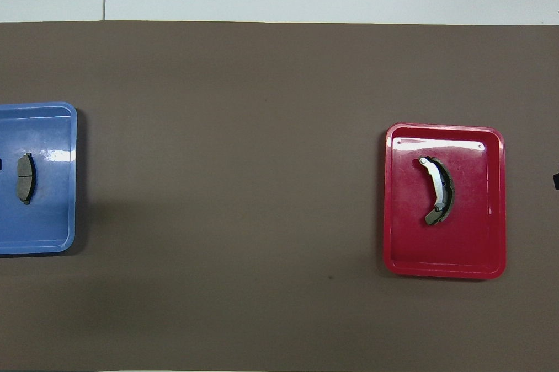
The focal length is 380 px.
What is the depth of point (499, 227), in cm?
82.3
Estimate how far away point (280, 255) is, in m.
0.84
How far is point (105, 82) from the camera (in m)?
0.88
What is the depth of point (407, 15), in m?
0.91
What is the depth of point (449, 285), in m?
0.83
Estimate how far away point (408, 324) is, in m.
0.82
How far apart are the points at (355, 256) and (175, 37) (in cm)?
65.6
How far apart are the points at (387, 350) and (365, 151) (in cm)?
44.0
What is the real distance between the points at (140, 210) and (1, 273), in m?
0.33
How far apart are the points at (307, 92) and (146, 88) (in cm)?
37.4
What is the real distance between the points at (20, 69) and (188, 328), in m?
0.71
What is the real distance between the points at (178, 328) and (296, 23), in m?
0.74
